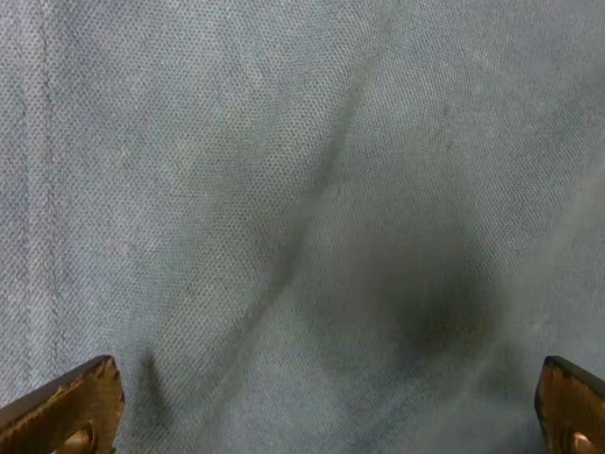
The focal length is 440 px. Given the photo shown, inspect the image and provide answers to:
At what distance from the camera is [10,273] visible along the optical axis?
0.121 m

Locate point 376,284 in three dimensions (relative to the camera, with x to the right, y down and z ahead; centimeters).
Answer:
(2.5, 1.9, 14.4)

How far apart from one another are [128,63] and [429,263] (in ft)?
0.358

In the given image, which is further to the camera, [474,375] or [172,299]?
[474,375]

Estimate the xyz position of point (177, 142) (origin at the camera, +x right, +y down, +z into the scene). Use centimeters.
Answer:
(-3.5, -2.4, 12.6)

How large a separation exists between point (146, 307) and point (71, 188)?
0.125 feet

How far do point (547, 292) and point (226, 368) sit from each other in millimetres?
119

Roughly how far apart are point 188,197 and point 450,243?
86 millimetres

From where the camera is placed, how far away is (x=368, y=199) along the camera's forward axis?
0.140 metres

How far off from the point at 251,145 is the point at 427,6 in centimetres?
7.2

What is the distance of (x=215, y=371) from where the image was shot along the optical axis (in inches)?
5.33

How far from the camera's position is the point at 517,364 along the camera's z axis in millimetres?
160

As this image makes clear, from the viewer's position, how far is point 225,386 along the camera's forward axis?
0.137 m

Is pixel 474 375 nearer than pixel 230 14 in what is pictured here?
No

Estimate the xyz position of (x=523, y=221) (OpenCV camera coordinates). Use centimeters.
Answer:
(8.0, -0.2, 15.4)

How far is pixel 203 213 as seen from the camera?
130 mm

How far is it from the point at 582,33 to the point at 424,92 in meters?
0.068

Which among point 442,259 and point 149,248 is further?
point 442,259

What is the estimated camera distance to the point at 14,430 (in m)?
0.068

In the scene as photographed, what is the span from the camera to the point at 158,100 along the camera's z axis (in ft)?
0.406

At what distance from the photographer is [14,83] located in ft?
0.380
